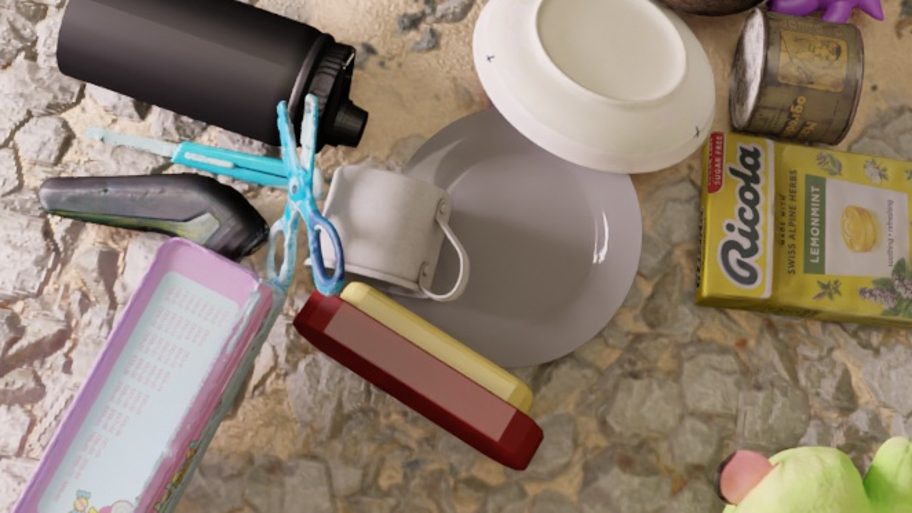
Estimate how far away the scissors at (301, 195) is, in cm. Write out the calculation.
Edge pixels: (315, 96), (315, 291)
Physical size across the view ≈ 12.1 cm
Size in the image = 291 − 96 = 195 px
Focal length ≈ 1260 px
Distance from the camera = focal length × physical size / size in the image = 1260 × 12.1 / 195 = 78.2 cm
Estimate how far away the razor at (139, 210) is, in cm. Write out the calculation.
Edge pixels: (45, 179), (268, 235)
Physical size across the view ≈ 15.1 cm
Size in the image = √((268 − 45)² + (235 − 179)²) = 230 px
Distance from the camera = focal length × physical size / size in the image = 1260 × 15.1 / 230 = 82.7 cm
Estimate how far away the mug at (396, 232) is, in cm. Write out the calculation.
Edge pixels: (322, 209), (450, 209)
Physical size across the view ≈ 8.3 cm
Size in the image = 450 − 322 = 128 px
Distance from the camera = focal length × physical size / size in the image = 1260 × 8.3 / 128 = 81.7 cm
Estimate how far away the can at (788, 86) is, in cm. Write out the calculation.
Edge pixels: (796, 17), (796, 142)
Physical size across the view ≈ 9.0 cm
Size in the image = 142 − 17 = 125 px
Distance from the camera = focal length × physical size / size in the image = 1260 × 9.0 / 125 = 90.7 cm
